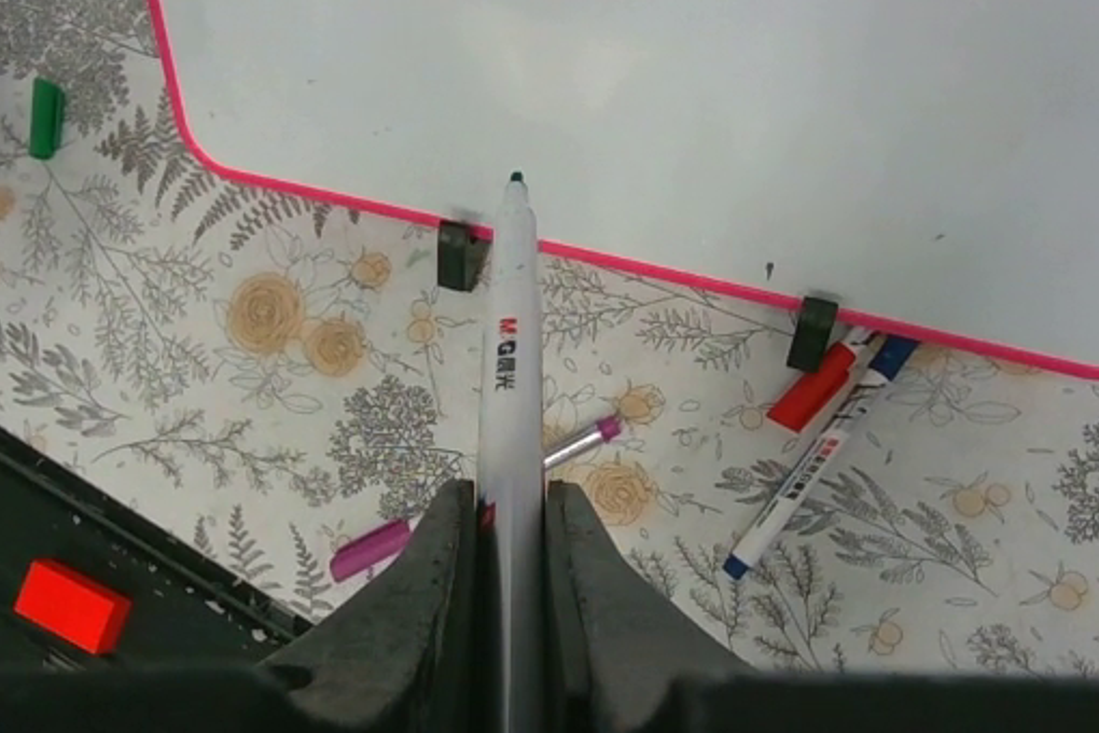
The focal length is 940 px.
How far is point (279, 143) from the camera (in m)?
0.41
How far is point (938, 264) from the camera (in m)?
0.33
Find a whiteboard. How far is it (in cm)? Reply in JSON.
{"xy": [923, 87], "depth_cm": 30.0}
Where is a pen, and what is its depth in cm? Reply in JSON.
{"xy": [778, 512], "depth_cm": 37.1}
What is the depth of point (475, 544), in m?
0.12
